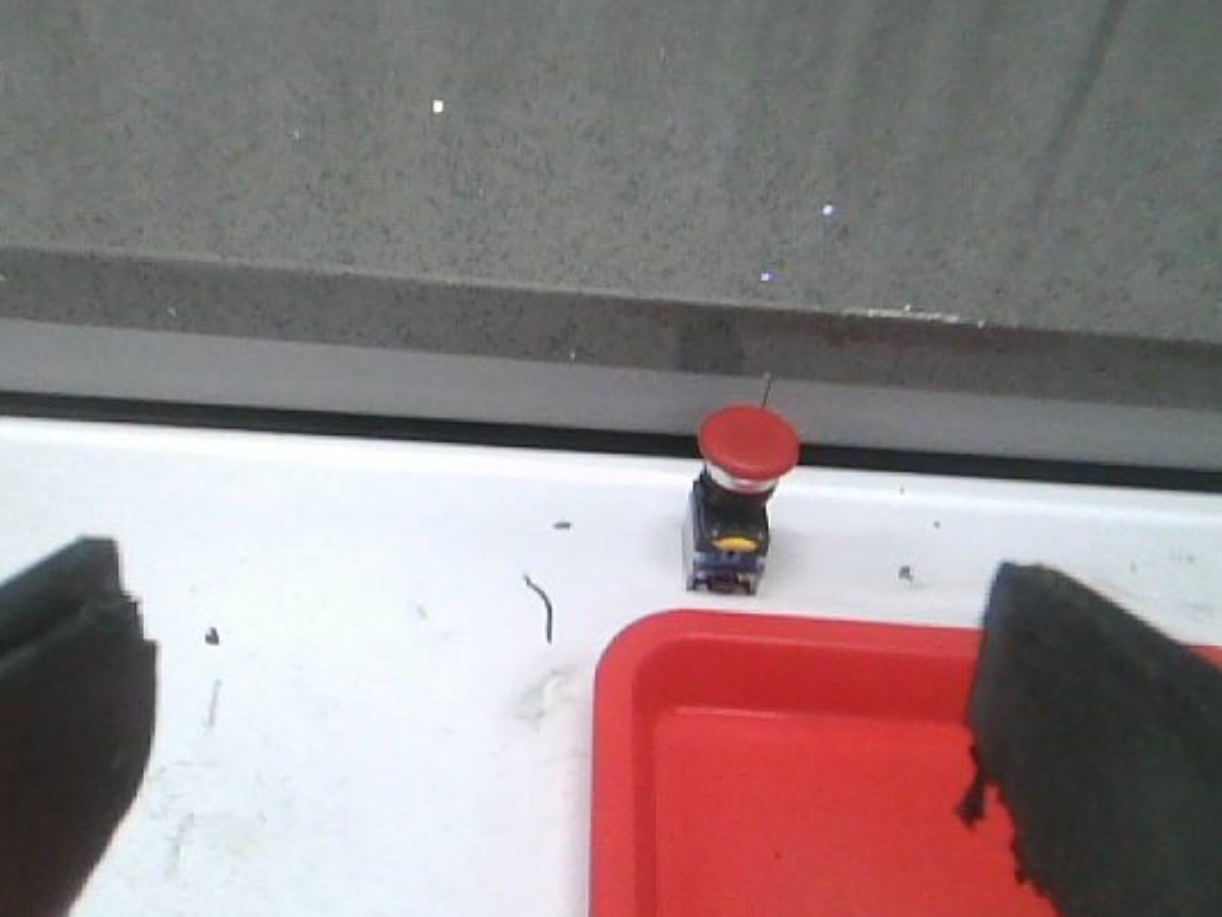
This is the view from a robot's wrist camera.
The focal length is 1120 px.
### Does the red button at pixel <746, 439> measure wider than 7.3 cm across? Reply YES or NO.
NO

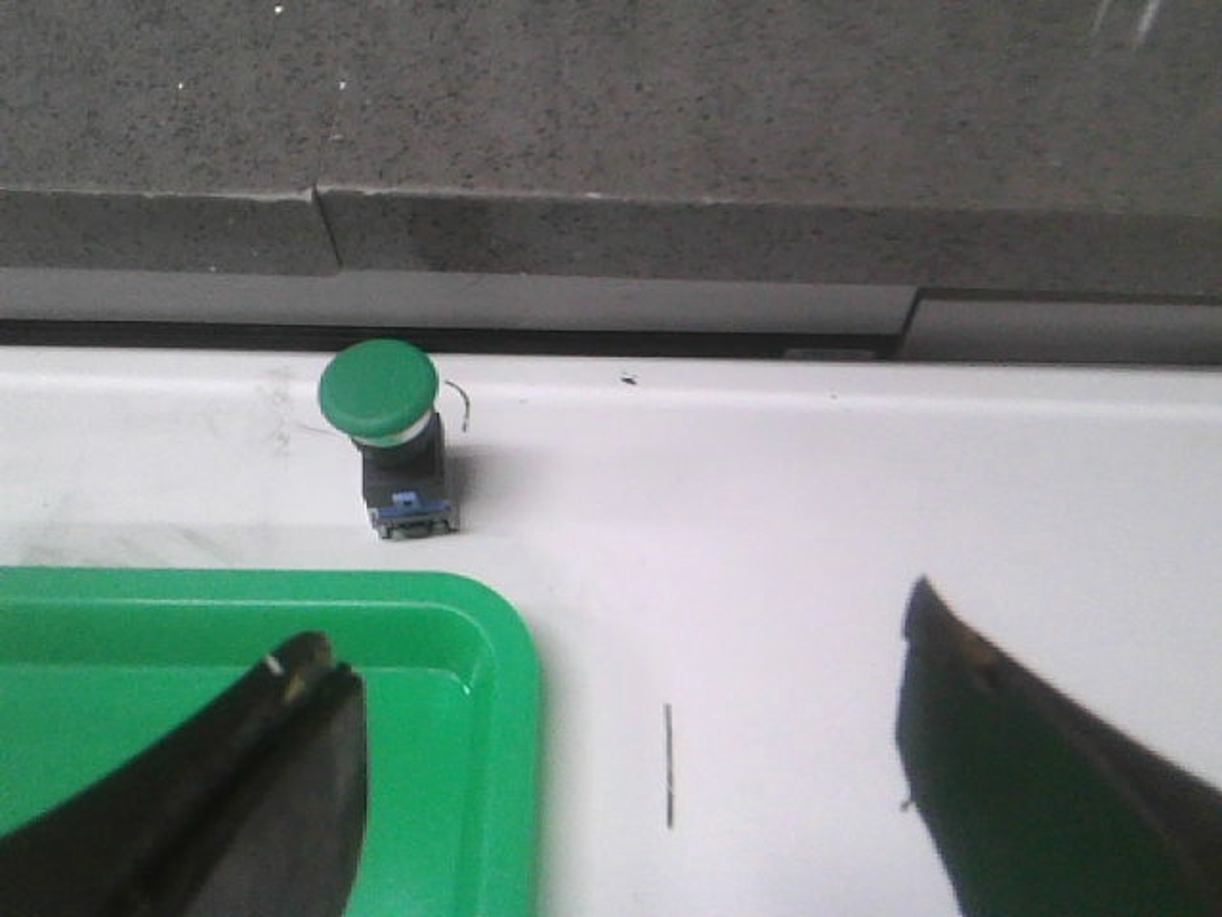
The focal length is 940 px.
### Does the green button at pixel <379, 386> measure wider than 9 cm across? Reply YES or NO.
NO

